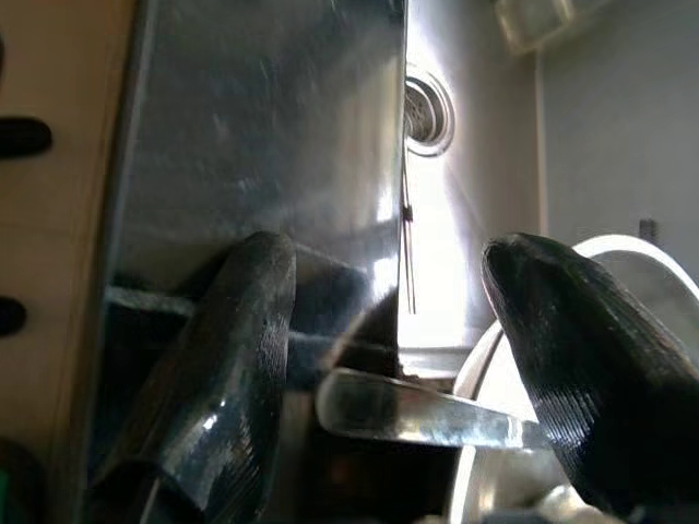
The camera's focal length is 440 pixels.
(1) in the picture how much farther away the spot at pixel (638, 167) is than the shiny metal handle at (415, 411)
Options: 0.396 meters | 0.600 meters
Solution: 0.396 meters
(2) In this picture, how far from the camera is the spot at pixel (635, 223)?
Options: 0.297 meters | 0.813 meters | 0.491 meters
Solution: 0.491 meters
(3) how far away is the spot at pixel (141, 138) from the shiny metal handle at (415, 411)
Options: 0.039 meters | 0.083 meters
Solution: 0.083 meters
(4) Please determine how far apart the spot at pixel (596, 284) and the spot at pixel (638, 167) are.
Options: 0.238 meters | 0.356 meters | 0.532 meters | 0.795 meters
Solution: 0.532 meters
